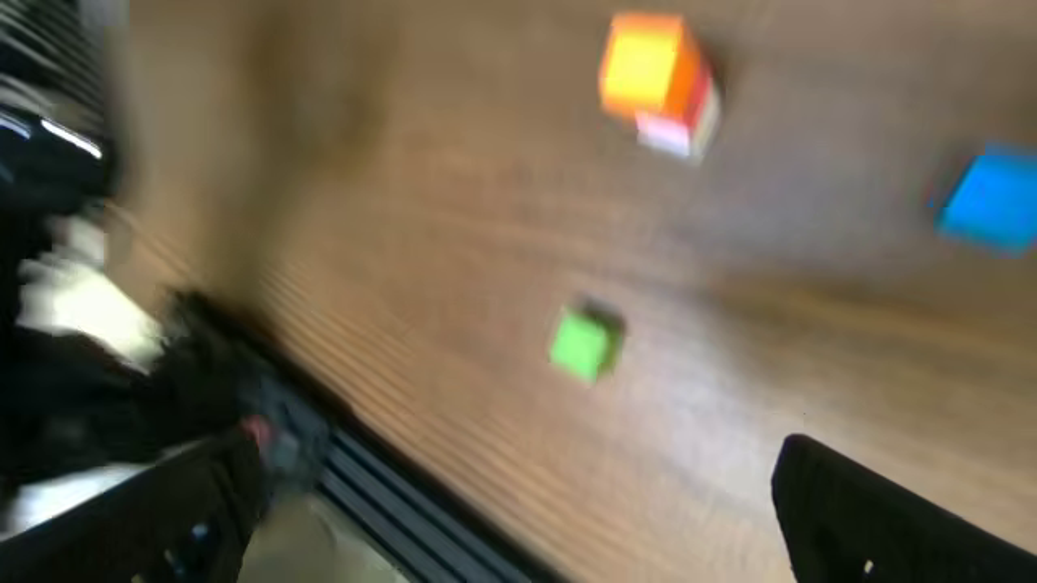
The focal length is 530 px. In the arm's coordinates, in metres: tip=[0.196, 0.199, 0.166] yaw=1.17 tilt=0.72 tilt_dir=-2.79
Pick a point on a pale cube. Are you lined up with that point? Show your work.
Pale cube: pixel (681, 125)
Spot straight below the gripper: (711, 367)
Gap right in the image ≈ -0.006 m
Gap up in the image ≈ 0.104 m
Image right, in the arm's axes = (cos(yaw), sin(yaw)) = (cos(1.17), sin(1.17)) = (0.390, 0.921)
Image up, in the arm's axes = (-sin(yaw), cos(yaw)) = (-0.921, 0.390)
Move = gap right × image right + gap up × image up = -0.006 × (0.390, 0.921) + 0.104 × (-0.921, 0.390) = (-0.098, 0.035) m
Goal = tip + move = (0.196, 0.199) + (-0.098, 0.035) = (0.098, 0.234) m
Length of the move = √((-0.098)² + 0.035²) = 0.104 m
Lined up (within 0.02 m)? 0.104 ≥ 0.02, so no
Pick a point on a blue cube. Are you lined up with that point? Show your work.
Blue cube: pixel (990, 198)
Spot straight below the gripper: (711, 367)
Gap right in the image ≈ 0.095 m
Gap up in the image ≈ 0.070 m
Image right, in the arm's axes = (cos(yaw), sin(yaw)) = (cos(1.17), sin(1.17)) = (0.390, 0.921)
Image up, in the arm's axes = (-sin(yaw), cos(yaw)) = (-0.921, 0.390)
Move = gap right × image right + gap up × image up = 0.095 × (0.390, 0.921) + 0.070 × (-0.921, 0.390) = (-0.027, 0.115) m
Goal = tip + move = (0.196, 0.199) + (-0.027, 0.115) = (0.169, 0.314) m
Length of the move = √((-0.027)² + 0.115²) = 0.118 m
Lined up (within 0.02 m)? 0.118 ≥ 0.02, so no
